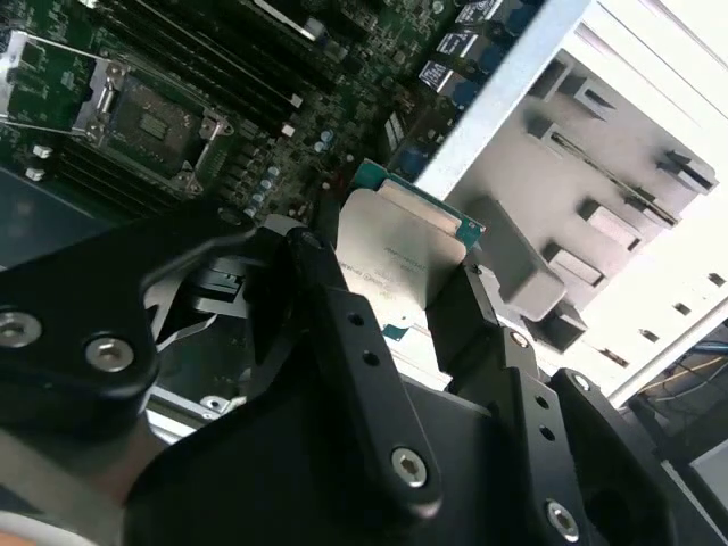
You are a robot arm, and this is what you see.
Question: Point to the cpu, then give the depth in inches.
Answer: x=397, y=251, 5.6 in

